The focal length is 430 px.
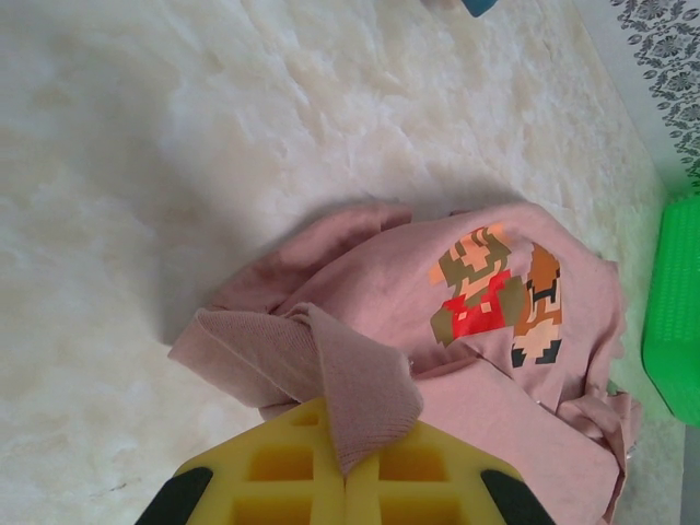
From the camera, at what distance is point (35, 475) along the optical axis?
162 millimetres

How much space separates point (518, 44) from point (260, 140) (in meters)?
0.335

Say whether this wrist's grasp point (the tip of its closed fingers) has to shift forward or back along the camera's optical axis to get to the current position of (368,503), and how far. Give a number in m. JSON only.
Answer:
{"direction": "back", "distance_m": 0.037}

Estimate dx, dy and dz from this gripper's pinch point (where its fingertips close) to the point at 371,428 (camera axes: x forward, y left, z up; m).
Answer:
(-0.017, -0.004, 0.005)

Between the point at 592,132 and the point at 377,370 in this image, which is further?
the point at 592,132

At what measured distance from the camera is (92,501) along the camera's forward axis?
17.3 cm

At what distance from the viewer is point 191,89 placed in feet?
0.697

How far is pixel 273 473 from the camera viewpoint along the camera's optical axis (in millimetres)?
74

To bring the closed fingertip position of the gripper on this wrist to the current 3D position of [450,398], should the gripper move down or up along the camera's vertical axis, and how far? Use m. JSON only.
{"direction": "down", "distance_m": 0.051}

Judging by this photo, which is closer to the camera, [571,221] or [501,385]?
[501,385]

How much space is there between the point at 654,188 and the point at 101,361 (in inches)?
31.19

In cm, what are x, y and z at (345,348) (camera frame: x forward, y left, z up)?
(9.1, 0.0, -1.7)

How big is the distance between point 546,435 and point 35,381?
1.138ft

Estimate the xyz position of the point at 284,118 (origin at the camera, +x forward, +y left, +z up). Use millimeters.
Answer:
(246, 33, 84)

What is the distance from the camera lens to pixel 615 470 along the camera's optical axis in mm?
390

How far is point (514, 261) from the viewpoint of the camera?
320 mm

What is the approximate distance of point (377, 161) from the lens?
29.1 centimetres

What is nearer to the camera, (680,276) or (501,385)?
(501,385)

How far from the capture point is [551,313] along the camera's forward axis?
0.368 metres

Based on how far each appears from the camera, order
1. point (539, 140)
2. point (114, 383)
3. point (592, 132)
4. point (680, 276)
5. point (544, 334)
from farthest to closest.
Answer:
point (680, 276) → point (592, 132) → point (539, 140) → point (544, 334) → point (114, 383)

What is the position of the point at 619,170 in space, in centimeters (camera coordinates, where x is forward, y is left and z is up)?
(58.5, -38.0, 13.2)

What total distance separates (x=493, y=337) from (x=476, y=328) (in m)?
0.019

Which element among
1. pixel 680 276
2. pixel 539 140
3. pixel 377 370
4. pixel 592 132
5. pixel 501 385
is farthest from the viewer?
pixel 680 276

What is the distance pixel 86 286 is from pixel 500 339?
274 mm

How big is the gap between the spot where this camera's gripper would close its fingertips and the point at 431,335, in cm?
20.9

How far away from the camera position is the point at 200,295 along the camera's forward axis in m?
0.207

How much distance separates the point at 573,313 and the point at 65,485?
17.00 inches
